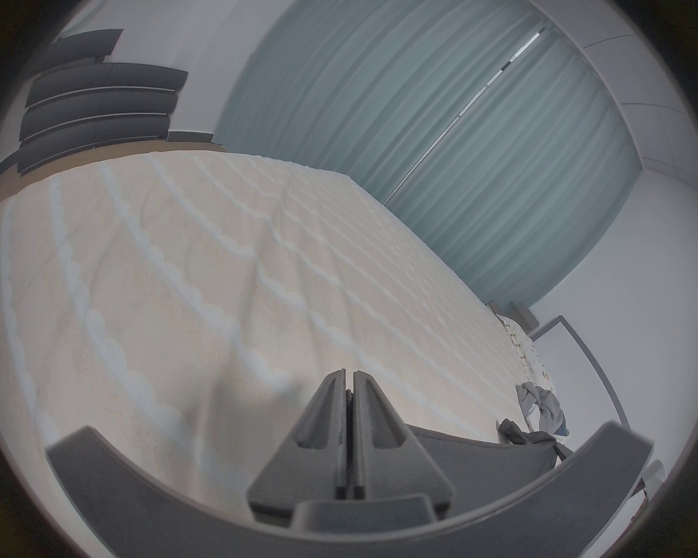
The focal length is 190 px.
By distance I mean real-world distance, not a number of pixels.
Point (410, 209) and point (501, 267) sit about 91 centimeters from each other.
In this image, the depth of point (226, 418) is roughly 9 centimeters.
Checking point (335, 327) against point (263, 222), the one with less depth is point (335, 327).
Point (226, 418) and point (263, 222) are 24 centimeters apart.
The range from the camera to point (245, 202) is 26 centimeters.
